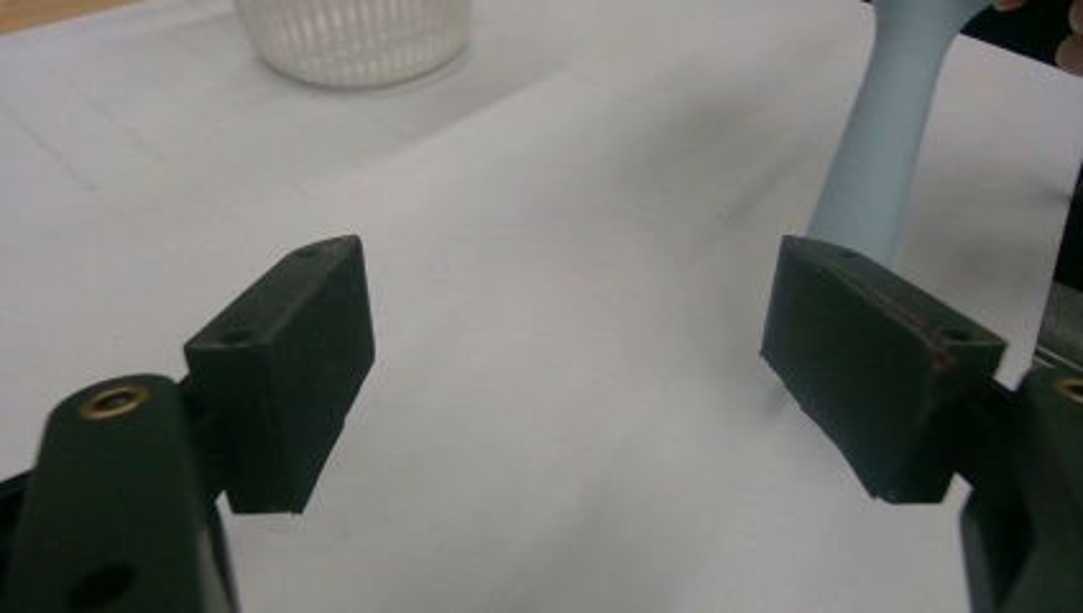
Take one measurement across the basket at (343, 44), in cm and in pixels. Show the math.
True size ~ 11.4 cm
Edge pixels: (251, 43), (463, 43)
Apparent size = 463 - 251 = 212 px
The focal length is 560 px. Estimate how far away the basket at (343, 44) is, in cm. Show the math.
Distance = focal length * true size / apparent size = 560 * 11.4 / 212 = 30.1 cm
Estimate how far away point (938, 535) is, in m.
0.177
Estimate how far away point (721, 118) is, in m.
0.324
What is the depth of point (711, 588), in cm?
16.0
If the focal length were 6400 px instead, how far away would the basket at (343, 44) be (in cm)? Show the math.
Distance = focal length * true size / apparent size = 6400 * 11.4 / 212 = 344.2 cm
